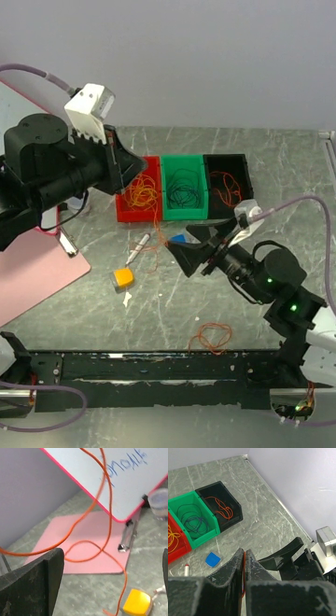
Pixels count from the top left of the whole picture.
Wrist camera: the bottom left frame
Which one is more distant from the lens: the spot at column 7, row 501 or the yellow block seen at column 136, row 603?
The spot at column 7, row 501.

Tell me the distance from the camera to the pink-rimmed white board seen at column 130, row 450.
Approximately 23.0 inches.

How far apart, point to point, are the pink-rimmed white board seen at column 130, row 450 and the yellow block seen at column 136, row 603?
Approximately 15.6 inches.

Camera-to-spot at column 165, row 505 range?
Approximately 19.1 inches.

